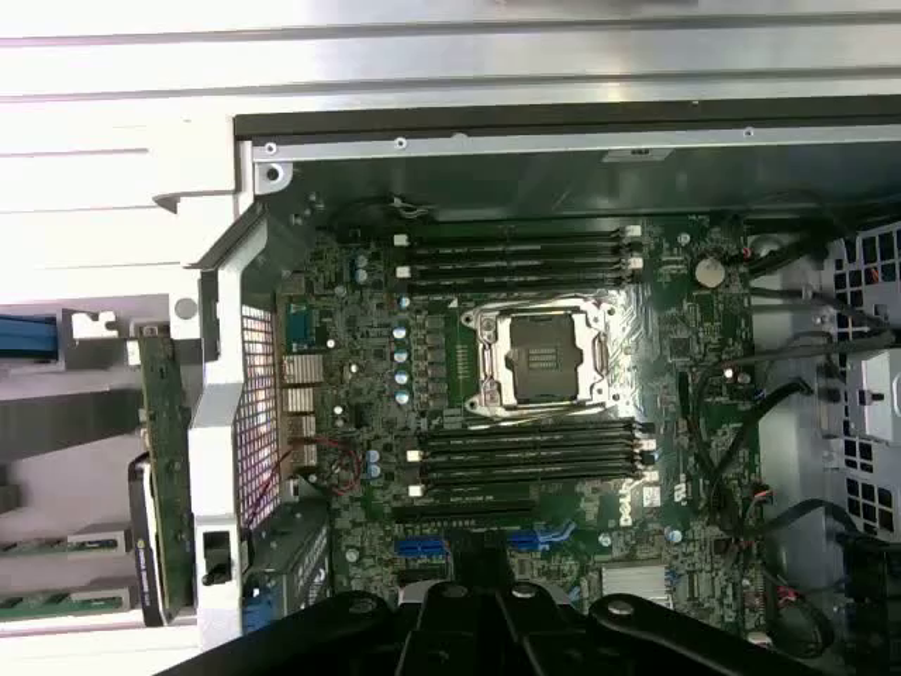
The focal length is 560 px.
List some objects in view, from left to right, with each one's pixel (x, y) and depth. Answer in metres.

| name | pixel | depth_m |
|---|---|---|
| blue plastic part | [258, 611] | 0.235 |
| green circuit board | [400, 366] | 0.360 |
| black RAM slot | [406, 514] | 0.358 |
| green motherboard | [530, 380] | 0.360 |
| blue plastic part | [562, 534] | 0.360 |
| black RAM slot | [614, 438] | 0.361 |
| black RAM slot | [618, 469] | 0.361 |
| black RAM slot | [624, 454] | 0.361 |
| black cable | [751, 421] | 0.361 |
| black cable | [786, 640] | 0.357 |
| black cable | [832, 510] | 0.374 |
| black cable | [855, 314] | 0.349 |

